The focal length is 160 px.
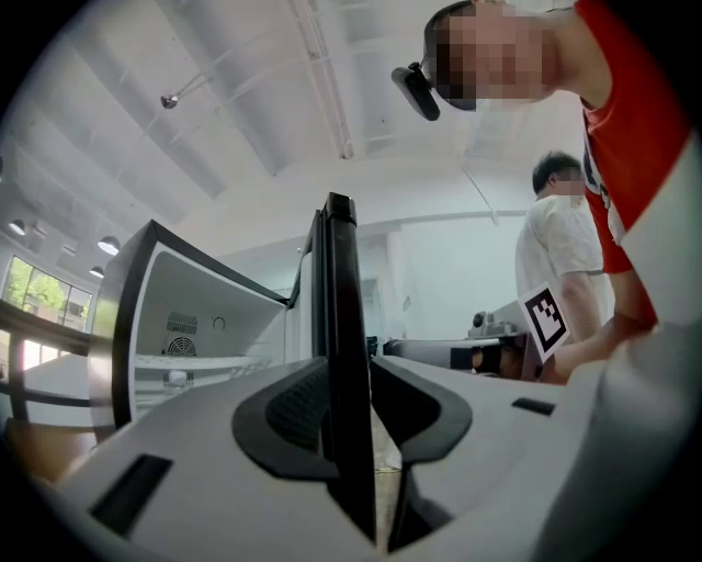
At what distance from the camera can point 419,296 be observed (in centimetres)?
140.5

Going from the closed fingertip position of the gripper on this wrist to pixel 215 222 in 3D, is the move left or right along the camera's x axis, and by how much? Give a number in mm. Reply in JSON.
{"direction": "left", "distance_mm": 2338}

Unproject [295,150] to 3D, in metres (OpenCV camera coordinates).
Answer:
(-0.867, -2.023, 2.151)

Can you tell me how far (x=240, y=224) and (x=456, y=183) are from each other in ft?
9.567

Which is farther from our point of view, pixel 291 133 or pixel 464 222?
pixel 291 133

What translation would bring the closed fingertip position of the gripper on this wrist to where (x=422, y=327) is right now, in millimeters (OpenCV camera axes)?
(608, 361, 1211)

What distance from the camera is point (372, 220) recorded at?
163.3 cm

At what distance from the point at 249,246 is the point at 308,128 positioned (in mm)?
1858

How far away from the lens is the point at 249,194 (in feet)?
7.635

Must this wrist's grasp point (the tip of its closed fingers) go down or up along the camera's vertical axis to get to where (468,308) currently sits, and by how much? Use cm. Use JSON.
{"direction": "down", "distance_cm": 21.1}

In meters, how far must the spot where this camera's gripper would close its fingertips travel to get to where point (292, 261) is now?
4.282

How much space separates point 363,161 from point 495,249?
1.980m

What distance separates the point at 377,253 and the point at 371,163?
210.5 centimetres

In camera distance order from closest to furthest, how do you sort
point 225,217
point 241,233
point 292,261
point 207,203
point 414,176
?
point 414,176 < point 241,233 < point 225,217 < point 207,203 < point 292,261

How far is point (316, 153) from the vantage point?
222.0 cm

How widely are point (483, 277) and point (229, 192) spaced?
4.141 meters

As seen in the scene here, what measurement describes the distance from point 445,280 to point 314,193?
1.826 m

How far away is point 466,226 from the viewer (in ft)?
4.876

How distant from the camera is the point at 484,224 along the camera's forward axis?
4.762 ft

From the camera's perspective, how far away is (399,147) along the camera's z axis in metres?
2.004

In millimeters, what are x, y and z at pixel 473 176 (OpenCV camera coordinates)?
(1560, -1316, 1621)

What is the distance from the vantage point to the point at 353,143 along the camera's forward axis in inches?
71.77

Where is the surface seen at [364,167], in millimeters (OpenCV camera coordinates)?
(187, -1509, 1979)

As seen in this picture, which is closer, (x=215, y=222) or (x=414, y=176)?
(x=414, y=176)

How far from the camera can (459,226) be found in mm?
1501

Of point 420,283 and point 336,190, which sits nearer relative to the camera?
point 420,283

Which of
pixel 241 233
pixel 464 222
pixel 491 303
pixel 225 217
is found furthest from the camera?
pixel 225 217
